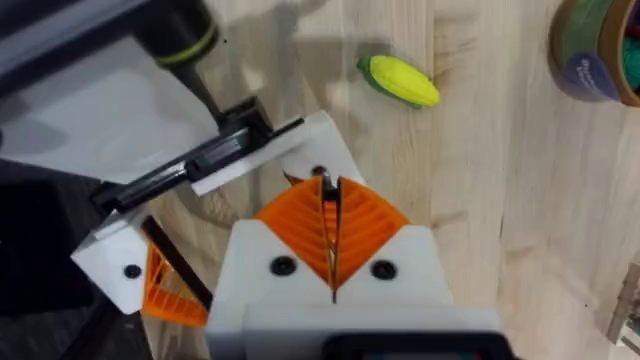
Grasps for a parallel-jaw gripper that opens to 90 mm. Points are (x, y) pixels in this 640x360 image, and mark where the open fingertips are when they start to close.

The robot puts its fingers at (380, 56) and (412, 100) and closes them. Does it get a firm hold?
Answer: No

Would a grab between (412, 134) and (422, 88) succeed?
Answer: No

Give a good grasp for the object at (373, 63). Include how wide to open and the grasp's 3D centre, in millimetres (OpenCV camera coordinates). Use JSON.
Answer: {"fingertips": [[386, 105], [408, 51]], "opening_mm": 57, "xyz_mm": [74, -98, 374]}

